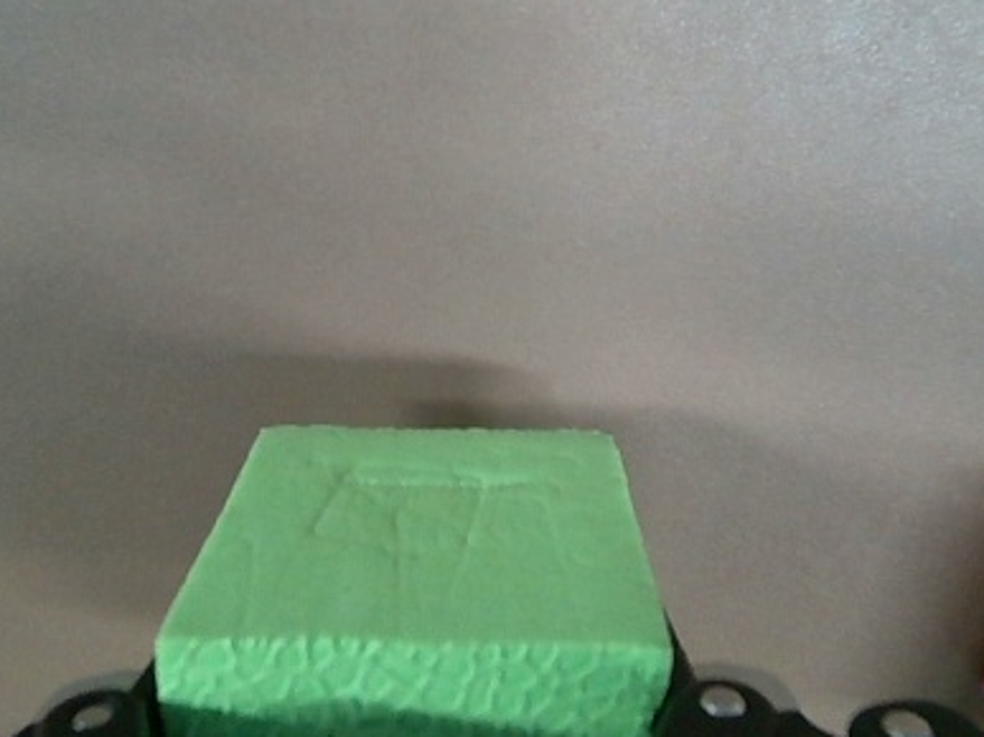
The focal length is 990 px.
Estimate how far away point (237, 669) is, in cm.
11.4
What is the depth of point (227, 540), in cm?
13.4
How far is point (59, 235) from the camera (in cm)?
20.0
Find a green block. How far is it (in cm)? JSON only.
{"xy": [415, 649], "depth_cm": 11.4}
